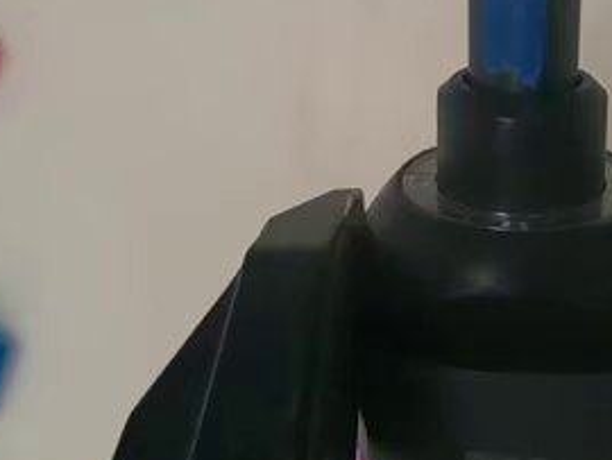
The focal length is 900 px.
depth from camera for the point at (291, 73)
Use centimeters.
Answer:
27.7
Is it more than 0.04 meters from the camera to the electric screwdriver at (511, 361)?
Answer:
Yep.
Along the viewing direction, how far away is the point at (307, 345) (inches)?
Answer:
2.8
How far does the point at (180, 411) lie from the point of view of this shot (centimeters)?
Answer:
7.0
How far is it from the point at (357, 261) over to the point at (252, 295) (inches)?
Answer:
0.6
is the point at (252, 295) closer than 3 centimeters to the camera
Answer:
Nope.
